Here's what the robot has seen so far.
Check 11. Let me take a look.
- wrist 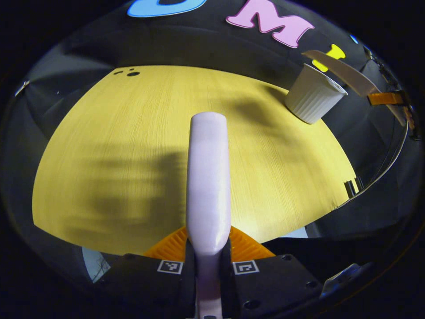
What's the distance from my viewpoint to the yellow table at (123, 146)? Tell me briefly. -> Somewhere near 0.231 meters.
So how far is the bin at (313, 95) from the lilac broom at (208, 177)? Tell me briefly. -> Close to 0.517 meters.
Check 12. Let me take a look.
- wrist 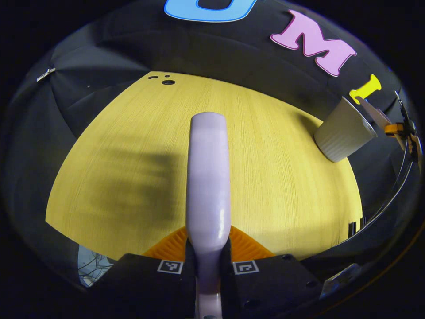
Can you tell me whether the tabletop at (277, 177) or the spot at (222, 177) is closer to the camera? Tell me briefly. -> The nearer one is the spot at (222, 177).
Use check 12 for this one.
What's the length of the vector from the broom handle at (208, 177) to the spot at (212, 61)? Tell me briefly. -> Approximately 0.565 meters.
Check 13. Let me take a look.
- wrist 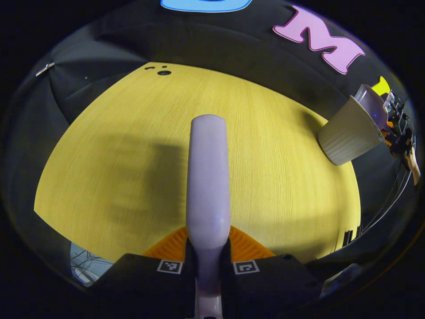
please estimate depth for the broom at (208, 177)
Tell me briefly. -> I'd estimate 0.116 meters.
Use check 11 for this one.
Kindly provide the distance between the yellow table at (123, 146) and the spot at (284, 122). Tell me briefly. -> 0.472 meters
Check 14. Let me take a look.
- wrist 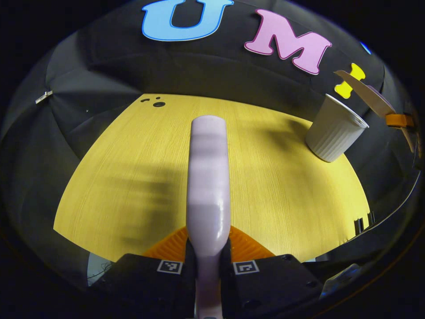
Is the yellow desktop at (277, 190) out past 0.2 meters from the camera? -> yes
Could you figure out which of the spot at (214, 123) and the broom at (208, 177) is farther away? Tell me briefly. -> The spot at (214, 123).
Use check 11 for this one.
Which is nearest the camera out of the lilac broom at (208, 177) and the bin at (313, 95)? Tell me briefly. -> The lilac broom, it seems.
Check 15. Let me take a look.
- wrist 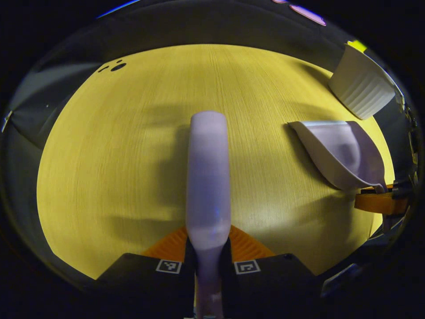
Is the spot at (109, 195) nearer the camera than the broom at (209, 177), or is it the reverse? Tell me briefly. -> The broom at (209, 177) is the nearer one.
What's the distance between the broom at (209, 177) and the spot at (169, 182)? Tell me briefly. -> Estimated: 0.075 meters.
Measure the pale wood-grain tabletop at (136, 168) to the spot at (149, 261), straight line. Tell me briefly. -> Around 0.144 meters.
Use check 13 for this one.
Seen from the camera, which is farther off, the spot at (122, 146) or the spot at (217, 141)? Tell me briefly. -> Probably the spot at (122, 146).
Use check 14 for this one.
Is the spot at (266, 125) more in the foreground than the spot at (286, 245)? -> no
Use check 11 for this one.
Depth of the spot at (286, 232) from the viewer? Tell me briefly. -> The depth is 0.215 meters.
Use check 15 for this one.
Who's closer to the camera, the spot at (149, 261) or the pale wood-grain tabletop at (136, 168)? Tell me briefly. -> The spot at (149, 261) is closest.
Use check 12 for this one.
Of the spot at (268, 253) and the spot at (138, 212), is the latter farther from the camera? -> yes
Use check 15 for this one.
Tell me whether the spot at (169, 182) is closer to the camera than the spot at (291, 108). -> yes
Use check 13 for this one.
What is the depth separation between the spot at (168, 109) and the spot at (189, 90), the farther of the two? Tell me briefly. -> Around 0.059 meters deeper.
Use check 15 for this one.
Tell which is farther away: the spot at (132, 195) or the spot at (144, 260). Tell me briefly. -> I think the spot at (132, 195).
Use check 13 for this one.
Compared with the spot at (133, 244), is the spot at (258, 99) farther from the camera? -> yes
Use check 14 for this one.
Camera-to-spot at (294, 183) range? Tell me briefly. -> Somewhere near 0.338 meters.
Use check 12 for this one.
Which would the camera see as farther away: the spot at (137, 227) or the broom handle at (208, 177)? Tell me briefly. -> The spot at (137, 227) is further.
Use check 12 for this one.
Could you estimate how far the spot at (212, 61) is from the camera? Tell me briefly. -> Close to 0.437 meters.
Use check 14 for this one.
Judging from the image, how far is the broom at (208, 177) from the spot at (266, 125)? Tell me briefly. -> Roughly 0.488 meters in a straight line.
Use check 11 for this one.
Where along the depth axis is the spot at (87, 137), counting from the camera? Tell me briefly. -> The camera is 0.217 meters from the spot at (87, 137).
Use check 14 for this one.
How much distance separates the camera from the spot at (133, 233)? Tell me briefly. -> That's 0.203 meters.
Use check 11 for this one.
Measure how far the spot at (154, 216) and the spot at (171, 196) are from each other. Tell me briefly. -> Roughly 0.045 meters.
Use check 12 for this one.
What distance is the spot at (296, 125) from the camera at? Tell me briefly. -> It's about 0.477 meters away.
